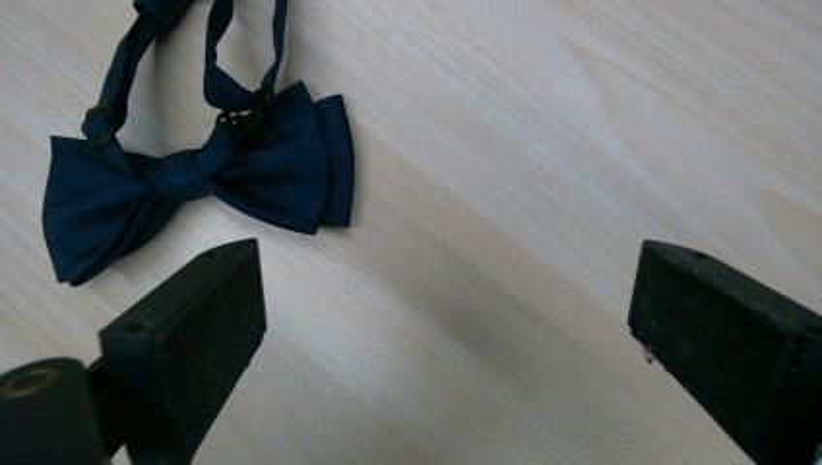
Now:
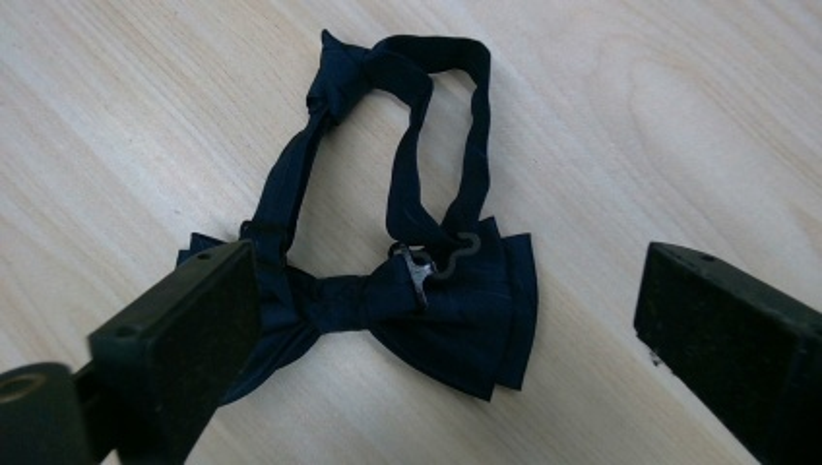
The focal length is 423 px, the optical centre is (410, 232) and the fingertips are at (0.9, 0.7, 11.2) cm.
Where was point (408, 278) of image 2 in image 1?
[228, 137]
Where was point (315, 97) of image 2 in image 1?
[138, 4]
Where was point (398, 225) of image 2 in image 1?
[216, 96]
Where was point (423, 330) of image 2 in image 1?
[252, 183]
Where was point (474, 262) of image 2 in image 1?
[286, 120]
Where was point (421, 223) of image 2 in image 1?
[236, 91]
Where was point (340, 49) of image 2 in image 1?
out of view
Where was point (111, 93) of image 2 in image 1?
out of view
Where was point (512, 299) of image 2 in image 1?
[324, 146]
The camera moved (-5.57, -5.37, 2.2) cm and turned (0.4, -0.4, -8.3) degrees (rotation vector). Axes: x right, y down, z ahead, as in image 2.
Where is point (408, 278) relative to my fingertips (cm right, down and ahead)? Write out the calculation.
Match in image 1: (228, 137)
Lens distortion: small
Without the rotation = (228, 137) rotated by (-0.4, 0.4, 8.3) degrees = (247, 115)
Disparity in y = 115 − 278 = -163 px
Pixels from centre = 115 − 232 = -117 px
Depth = (focal length × move down − pixels from centre × move ahead) ÷ disparity = (423 × (-5.37) − (-117) × 2.2) ÷ (-163) = (-2271.51 − (-257.4)) ÷ (-163) = -2014.11 ÷ (-163) = 12.4 cm
Right of the camera = (x − centre x) × depth ÷ focal length = (408 − 410) × 12.4 ÷ 423 = -0.1 cm
Down from the camera = (y − centre y) × depth ÷ focal length = (278 − 232) × 12.4 ÷ 423 = 1.3 cm
Offset = (right, down, depth) − fingertips = (-0.1, 1.3, 12.4) − (0.9, 0.7, 11.2) = (-1.0, 0.6, 1.2) cm
Would closing now pinch that exact spot? maybe
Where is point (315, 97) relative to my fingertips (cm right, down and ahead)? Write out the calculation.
Match in image 1: (138, 4)
Lens distortion: small
Without the rotation = (138, 4) rotated by (-0.4, 0.4, 8.3) degrees = (178, -28)
Disparity in x = 178 − 315 = -137 px
Pixels from centre = 178 − 410 = -232 px
Depth = (focal length × move right − pixels from centre × move ahead) ÷ disparity = (423 × (-5.57) − (-232) × 2.2) ÷ (-137) = (-2356.11 − (-510.4)) ÷ (-137) = -1845.71 ÷ (-137) = 13.5 cm
Right of the camera = (x − centre x) × depth ÷ focal length = (315 − 410) × 13.5 ÷ 423 = -3.0 cm
Down from the camera = (y − centre y) × depth ÷ focal length = (97 − 232) × 13.5 ÷ 423 = -4.3 cm
Offset = (right, down, depth) − fingertips = (-3.0, -4.3, 13.5) − (0.9, 0.7, 11.2) = (-3.9, -5.0, 2.3) cm
Would closing now pinch that exact spot? no
